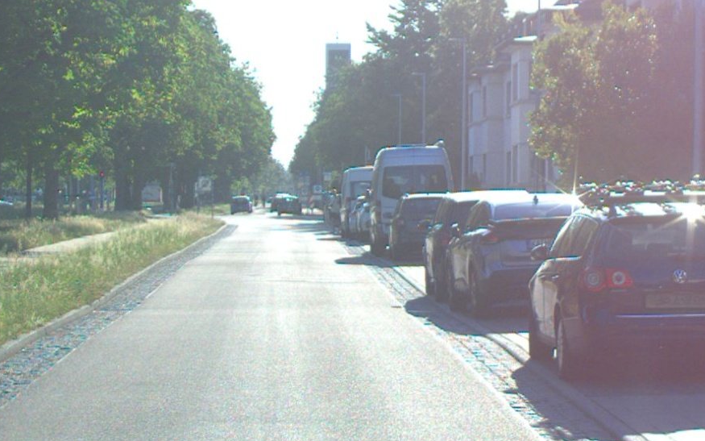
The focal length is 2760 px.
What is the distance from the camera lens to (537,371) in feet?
81.7

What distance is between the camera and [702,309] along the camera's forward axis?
22.2 meters

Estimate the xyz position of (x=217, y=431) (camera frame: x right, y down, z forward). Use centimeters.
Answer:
(-90, 140, 1835)

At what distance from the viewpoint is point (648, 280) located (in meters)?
22.2

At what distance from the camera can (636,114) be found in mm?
55117

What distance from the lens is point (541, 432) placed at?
18951 mm

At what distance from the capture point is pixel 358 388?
72.7 ft

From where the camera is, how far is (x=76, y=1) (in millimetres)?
56887

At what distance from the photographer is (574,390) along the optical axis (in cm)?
2273

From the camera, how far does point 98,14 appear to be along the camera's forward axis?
6384 cm
